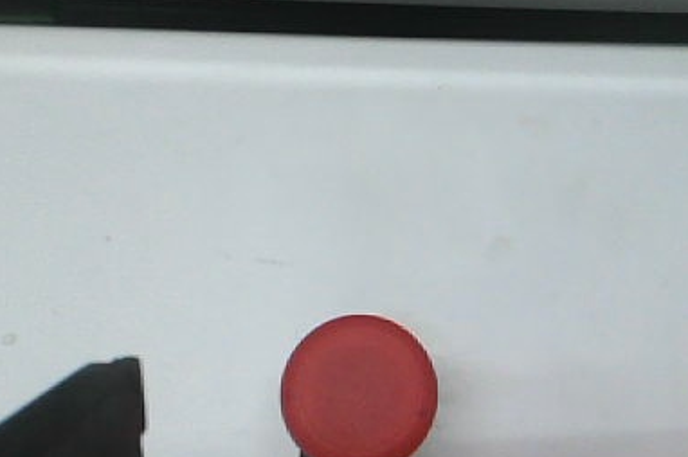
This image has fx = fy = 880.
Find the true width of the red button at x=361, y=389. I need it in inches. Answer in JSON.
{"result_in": 1.5}
